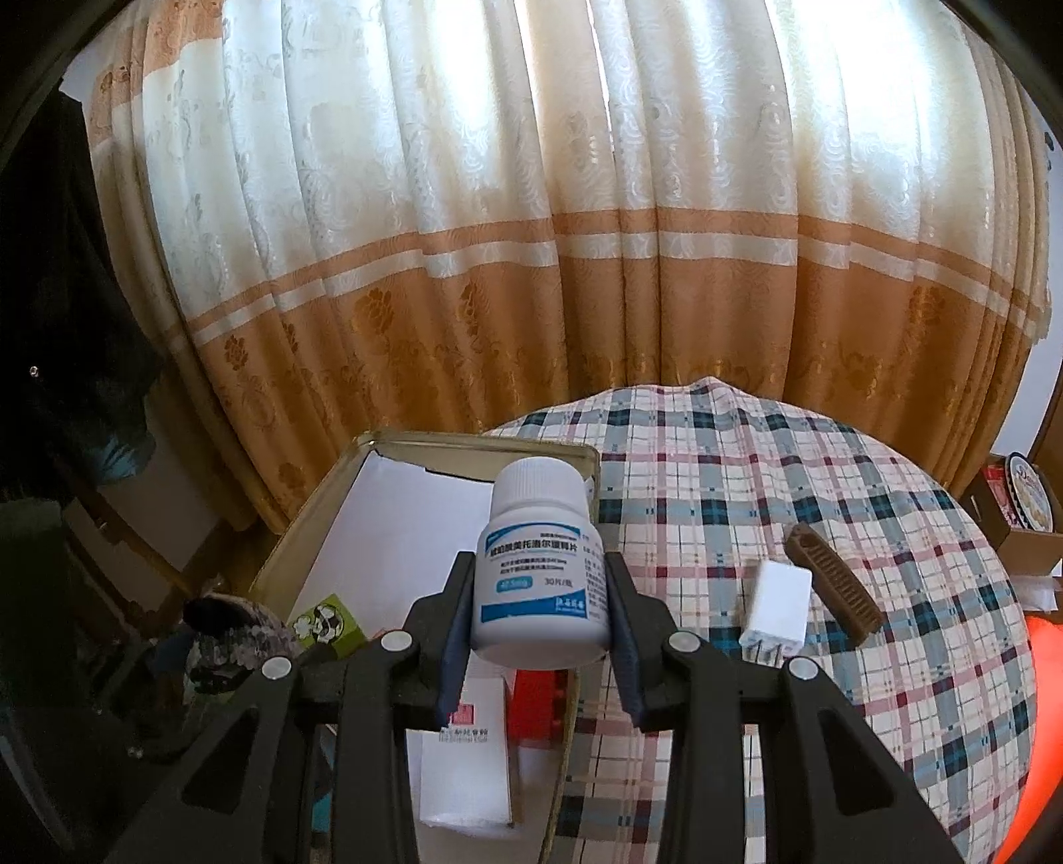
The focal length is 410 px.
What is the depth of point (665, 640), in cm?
7.6
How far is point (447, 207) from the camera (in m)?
0.46
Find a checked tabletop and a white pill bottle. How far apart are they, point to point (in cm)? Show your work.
Checked tabletop: pixel (830, 504), depth ≈ 26.3 cm
White pill bottle: pixel (540, 567), depth ≈ 9.2 cm
Offset across the image ≈ 23.4 cm
Depth offset = 26.3 - 9.2 = 17.1 cm
Distance = sqrt(offset across the image^2 + depth offset^2) = sqrt(23.4^2 + 17.1^2) = 29.0 cm
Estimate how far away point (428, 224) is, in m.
0.46
